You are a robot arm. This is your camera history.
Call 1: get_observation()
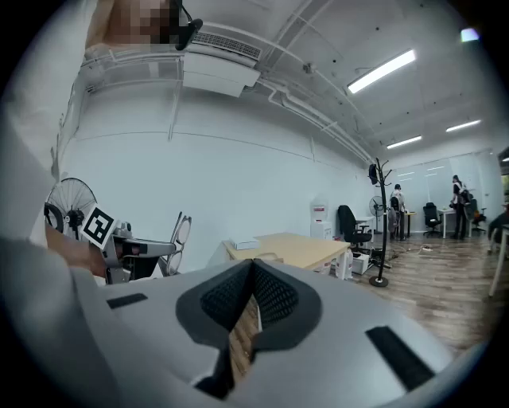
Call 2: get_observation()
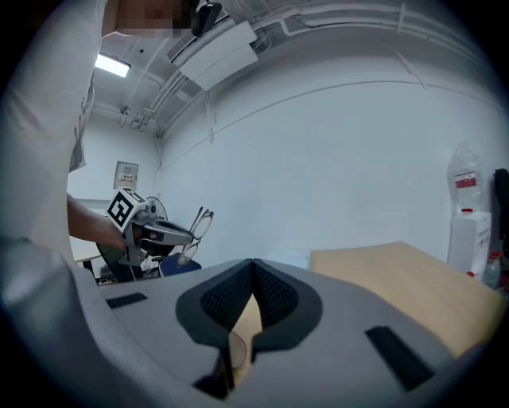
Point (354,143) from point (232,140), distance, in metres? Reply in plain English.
That's roughly 1.15 m.

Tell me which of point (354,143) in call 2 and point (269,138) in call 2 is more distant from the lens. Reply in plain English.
Point (269,138) in call 2 is farther.

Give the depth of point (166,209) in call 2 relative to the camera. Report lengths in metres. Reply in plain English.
Estimated at 1.98 m.

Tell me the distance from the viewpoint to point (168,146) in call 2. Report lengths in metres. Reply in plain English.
2.08 m, roughly.

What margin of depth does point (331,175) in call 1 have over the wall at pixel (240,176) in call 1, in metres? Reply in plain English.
It's 1.03 m deeper.

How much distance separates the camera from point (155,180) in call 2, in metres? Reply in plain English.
2.12 m or so.

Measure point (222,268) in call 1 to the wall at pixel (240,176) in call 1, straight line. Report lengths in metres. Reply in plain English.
I get 1.58 m.

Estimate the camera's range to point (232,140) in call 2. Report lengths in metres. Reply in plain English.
Its depth is about 1.24 m.

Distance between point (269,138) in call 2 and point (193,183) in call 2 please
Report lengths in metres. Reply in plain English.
About 1.17 m.

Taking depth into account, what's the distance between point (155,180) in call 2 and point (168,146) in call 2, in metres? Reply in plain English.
About 0.76 m.

